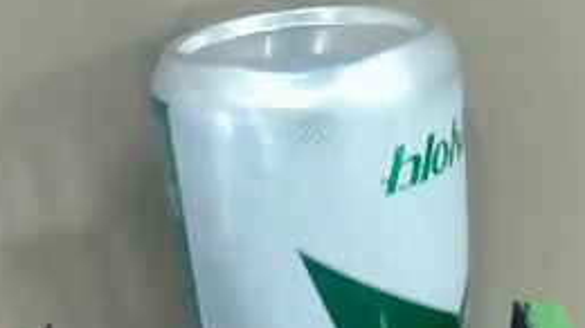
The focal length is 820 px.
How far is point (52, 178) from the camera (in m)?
0.172
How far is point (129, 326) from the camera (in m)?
0.182
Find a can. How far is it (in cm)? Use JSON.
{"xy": [313, 129], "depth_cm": 11.6}
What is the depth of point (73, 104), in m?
0.168
